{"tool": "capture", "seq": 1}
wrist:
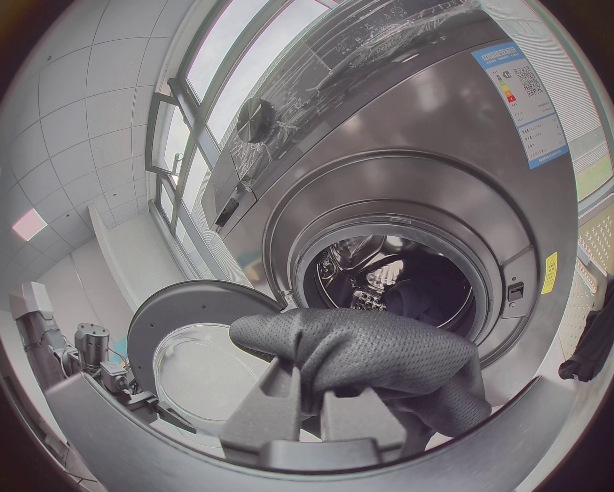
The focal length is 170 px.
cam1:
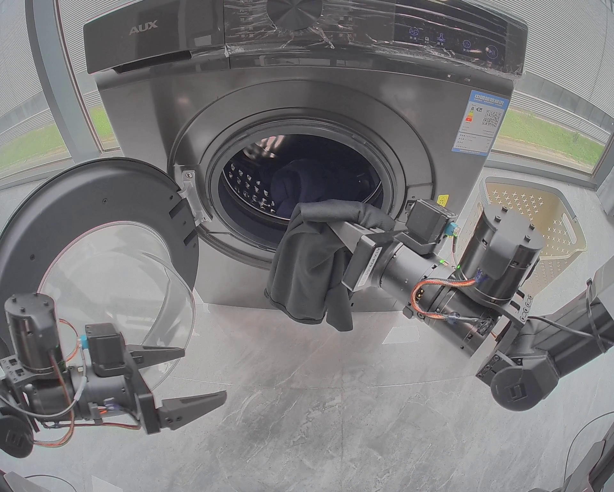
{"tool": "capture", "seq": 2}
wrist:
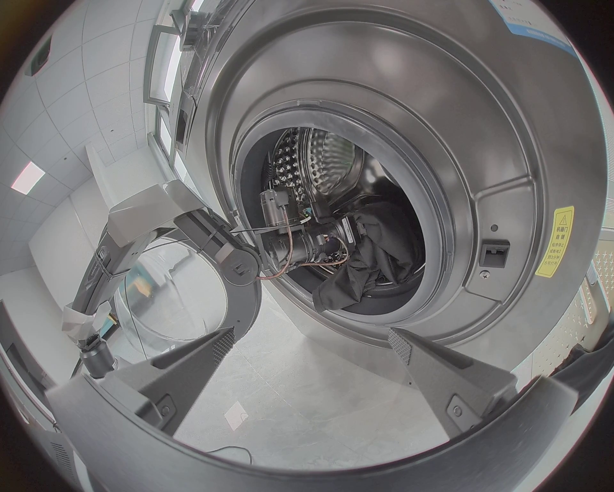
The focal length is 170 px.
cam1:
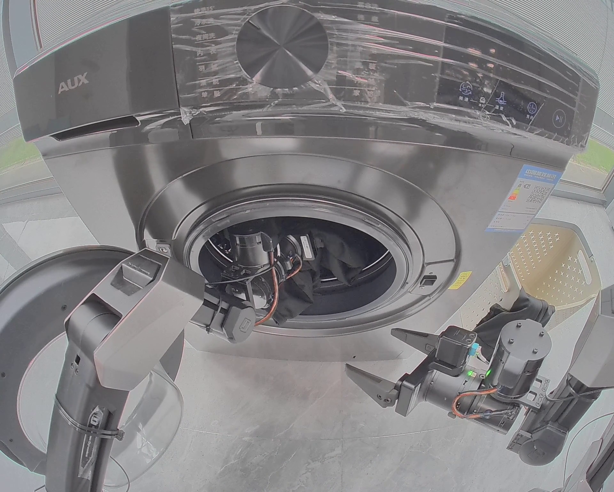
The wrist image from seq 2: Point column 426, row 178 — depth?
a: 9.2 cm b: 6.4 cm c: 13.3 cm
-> a: 9.2 cm
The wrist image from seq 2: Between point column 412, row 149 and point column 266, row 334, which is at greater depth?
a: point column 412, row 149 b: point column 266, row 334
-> b: point column 266, row 334
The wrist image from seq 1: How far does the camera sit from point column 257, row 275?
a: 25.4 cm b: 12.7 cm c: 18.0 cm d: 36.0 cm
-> d: 36.0 cm
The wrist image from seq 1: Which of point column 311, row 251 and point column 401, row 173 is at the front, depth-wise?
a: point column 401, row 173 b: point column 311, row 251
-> a: point column 401, row 173
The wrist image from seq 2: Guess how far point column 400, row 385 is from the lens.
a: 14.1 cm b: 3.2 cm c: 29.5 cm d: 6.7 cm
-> c: 29.5 cm
